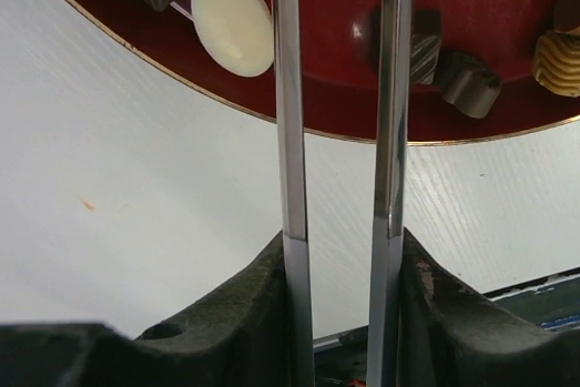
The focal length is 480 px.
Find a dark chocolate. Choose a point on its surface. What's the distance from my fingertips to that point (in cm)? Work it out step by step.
Where the fingertips would meet: at (344, 230), depth ≈ 14.9 cm
Dark chocolate: at (466, 79), depth ≈ 18.7 cm
Forward = object depth − fingertip depth = 18.7 − 14.9 = 3.8 cm
Right of the fingertips ≈ 4.7 cm
Down from the fingertips ≈ -5.4 cm
Distance = √(forward² + right² + down²) = √(3.8² + 4.7² + (-5.4)²) = 8.1 cm
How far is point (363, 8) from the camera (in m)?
0.18
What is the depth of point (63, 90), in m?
0.21
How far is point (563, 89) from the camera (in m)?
0.18
